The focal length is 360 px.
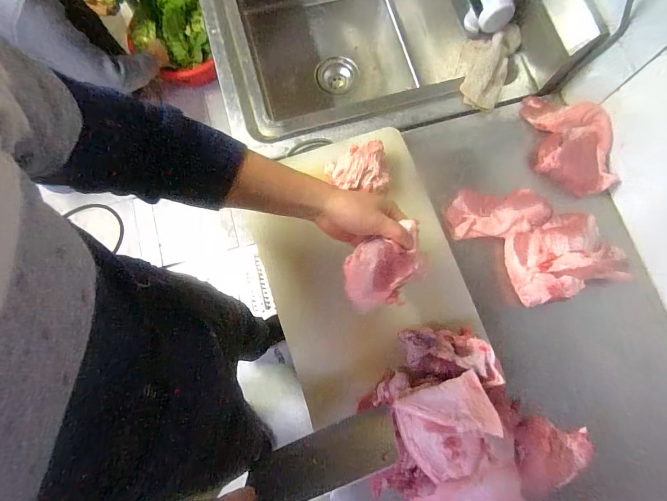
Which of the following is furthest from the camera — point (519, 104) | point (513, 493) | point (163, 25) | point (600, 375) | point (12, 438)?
point (163, 25)

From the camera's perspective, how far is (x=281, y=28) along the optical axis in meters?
0.993

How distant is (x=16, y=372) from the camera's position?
0.643ft

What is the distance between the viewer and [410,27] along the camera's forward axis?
0.939 meters

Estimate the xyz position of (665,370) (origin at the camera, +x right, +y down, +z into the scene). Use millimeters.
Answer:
(500, 180, 541)

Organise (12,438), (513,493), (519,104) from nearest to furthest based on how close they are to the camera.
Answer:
(12,438), (513,493), (519,104)

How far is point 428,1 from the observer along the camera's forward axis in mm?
873

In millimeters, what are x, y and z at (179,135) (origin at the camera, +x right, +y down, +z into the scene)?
(-166, -123, 387)

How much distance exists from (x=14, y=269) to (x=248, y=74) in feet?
1.910

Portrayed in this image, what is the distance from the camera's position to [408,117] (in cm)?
64.0

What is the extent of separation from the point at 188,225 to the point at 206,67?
1.947 ft

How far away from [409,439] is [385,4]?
3.423 feet

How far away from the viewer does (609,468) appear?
1.735 ft

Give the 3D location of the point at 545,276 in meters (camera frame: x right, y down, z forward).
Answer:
(0.312, 0.038, 0.529)

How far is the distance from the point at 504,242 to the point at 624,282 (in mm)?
196

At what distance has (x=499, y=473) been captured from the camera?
0.466m

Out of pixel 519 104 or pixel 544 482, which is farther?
pixel 519 104

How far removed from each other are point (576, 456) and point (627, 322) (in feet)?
0.725

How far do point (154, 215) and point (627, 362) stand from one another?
1.363 meters

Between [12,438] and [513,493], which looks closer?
[12,438]

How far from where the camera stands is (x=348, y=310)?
0.559 meters

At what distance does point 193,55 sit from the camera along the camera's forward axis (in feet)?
4.476
